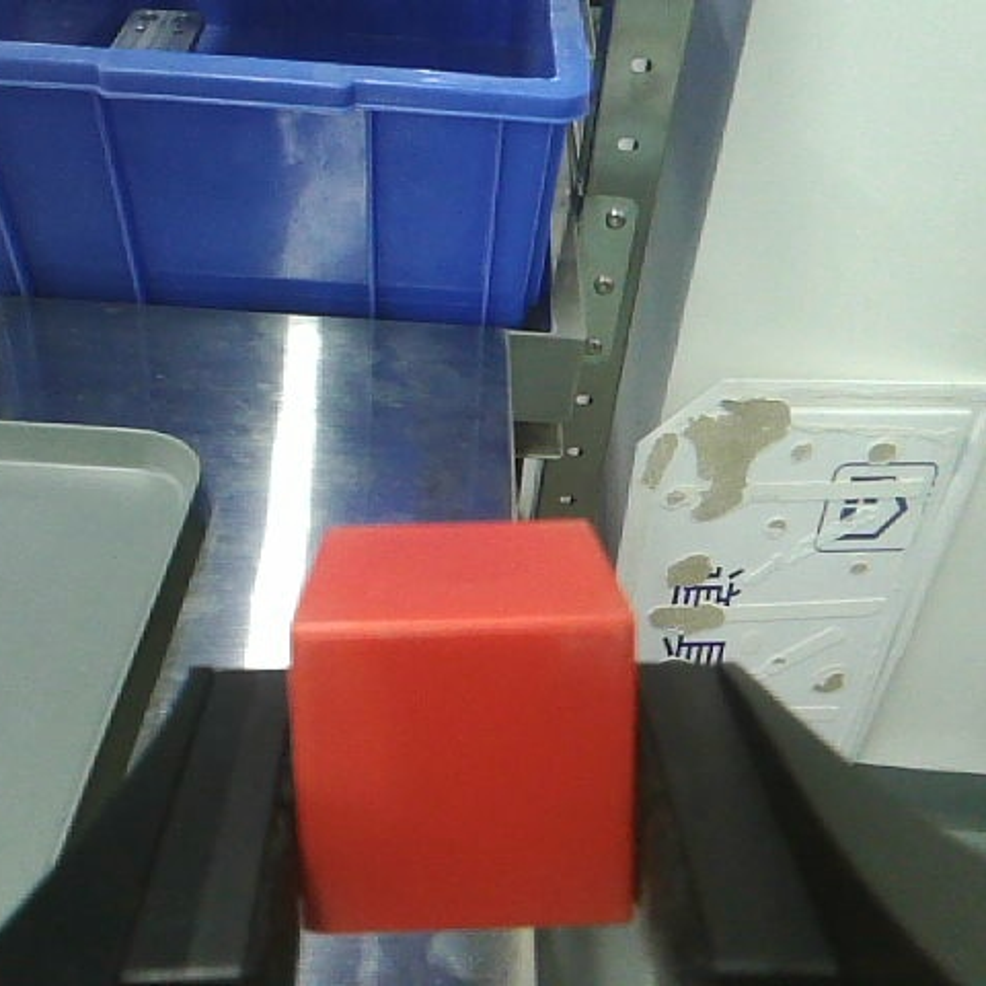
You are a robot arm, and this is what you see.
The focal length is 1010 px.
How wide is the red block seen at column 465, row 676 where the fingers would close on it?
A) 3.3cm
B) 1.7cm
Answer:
A
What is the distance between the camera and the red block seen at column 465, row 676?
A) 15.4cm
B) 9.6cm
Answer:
B
